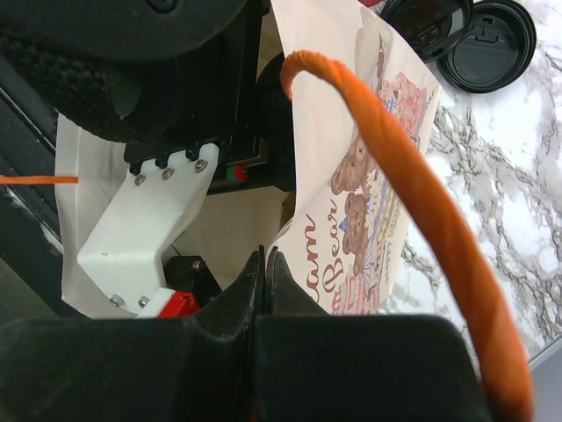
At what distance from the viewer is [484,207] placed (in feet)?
1.340

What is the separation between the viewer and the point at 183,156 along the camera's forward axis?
0.507ft

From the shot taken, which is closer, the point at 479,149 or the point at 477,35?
the point at 477,35

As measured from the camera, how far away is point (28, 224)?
0.388 m

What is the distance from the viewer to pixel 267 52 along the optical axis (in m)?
0.162

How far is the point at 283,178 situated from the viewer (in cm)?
14.4

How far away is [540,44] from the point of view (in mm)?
392

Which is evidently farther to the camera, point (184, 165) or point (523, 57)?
point (523, 57)

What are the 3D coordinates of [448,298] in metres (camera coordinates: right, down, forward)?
(0.201, 0.104, 0.418)

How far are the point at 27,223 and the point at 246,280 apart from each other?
0.398 m

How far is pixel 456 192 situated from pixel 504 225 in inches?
2.89

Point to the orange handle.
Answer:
[413, 194]

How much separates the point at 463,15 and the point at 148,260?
0.391 metres

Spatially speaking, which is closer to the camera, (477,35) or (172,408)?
(172,408)

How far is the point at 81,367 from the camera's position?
0.102 feet

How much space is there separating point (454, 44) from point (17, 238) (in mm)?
523

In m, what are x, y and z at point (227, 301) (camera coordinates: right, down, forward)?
(-0.014, 0.023, 0.090)

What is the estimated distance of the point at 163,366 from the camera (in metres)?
0.032
